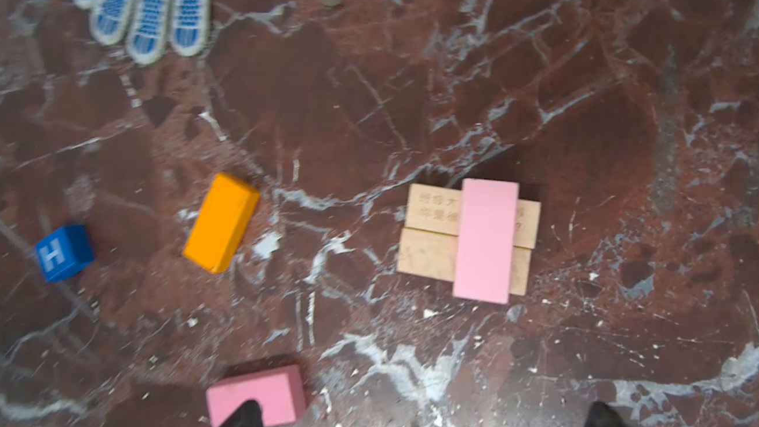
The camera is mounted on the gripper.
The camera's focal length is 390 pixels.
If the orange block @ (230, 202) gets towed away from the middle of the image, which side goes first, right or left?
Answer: Left.
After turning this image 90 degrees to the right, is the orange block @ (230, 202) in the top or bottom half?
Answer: Top.
